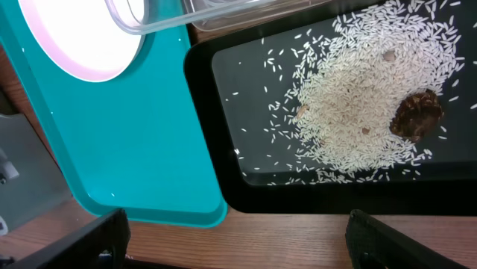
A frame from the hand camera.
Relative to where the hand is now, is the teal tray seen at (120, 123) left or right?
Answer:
Left.
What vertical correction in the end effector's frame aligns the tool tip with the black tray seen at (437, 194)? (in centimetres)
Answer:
Down: 7.3 cm.
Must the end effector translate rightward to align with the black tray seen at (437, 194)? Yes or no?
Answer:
Yes.
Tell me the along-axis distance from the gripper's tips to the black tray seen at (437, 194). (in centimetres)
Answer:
10.8 cm.
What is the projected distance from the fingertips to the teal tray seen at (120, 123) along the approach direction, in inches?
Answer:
9.7 in.
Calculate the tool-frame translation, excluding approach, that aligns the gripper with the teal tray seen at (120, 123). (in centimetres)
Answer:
Left: 16.8 cm, then down: 5.9 cm.
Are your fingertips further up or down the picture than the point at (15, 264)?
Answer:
Up.
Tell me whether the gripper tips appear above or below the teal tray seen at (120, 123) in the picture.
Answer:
Below.
